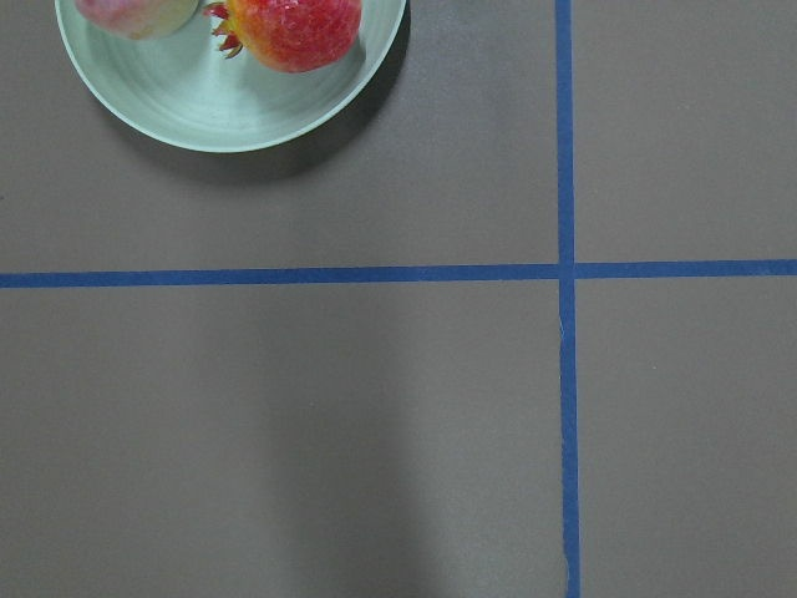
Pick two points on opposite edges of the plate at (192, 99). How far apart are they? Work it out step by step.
Real span ≈ 18.5 cm
Opposite edges: (80, 76), (371, 76)
Apparent span = 371 − 80 = 291 px
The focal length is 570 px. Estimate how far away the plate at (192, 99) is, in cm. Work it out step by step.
Distance from the camera = focal length × real span / apparent span = 570 × 18.5 / 291 = 36.2 cm
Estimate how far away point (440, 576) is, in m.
0.375
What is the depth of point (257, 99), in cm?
38.1
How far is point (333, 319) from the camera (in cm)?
38.1
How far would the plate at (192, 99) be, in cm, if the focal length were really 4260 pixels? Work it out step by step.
Distance from the camera = focal length × real span / apparent span = 4260 × 18.5 / 291 = 270.8 cm
